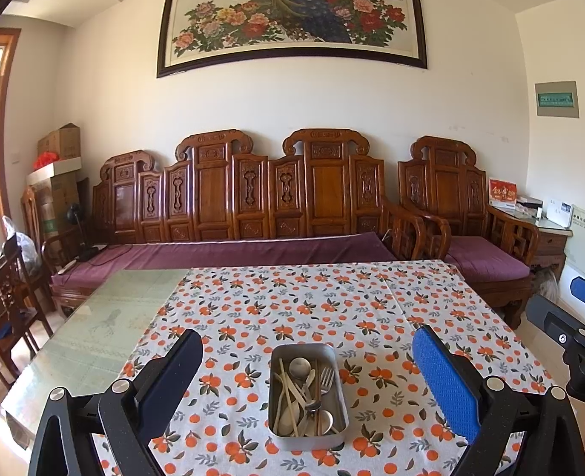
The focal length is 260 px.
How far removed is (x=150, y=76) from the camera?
1.390 meters

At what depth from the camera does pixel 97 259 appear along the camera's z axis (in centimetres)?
135.0

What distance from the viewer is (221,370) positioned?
48.4 cm

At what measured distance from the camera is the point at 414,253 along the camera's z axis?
3.391 ft

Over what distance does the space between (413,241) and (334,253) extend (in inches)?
15.55

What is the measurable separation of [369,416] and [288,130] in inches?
59.80

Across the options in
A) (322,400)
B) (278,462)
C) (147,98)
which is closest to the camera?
(278,462)

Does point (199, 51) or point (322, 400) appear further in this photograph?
point (199, 51)

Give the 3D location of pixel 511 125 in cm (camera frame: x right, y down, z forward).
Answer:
(167.6, -93.0, 136.8)

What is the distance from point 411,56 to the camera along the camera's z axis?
1.288 meters

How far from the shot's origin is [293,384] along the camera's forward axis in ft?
1.385

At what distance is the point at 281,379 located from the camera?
43.5 centimetres

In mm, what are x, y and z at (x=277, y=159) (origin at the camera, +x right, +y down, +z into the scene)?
(-94, -474, 1534)

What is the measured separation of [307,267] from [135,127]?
5.239 ft

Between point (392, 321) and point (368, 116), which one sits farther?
point (368, 116)

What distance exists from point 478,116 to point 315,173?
4.275 feet

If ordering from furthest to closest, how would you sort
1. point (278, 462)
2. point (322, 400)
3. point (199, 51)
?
point (199, 51)
point (322, 400)
point (278, 462)

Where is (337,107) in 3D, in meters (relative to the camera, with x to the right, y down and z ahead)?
(0.266, -0.815, 1.465)

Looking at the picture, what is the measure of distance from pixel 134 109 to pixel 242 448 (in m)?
2.010

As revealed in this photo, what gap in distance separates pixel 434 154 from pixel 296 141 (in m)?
0.893

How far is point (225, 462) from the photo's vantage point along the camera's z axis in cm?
28.6

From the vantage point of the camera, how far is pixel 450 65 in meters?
1.294
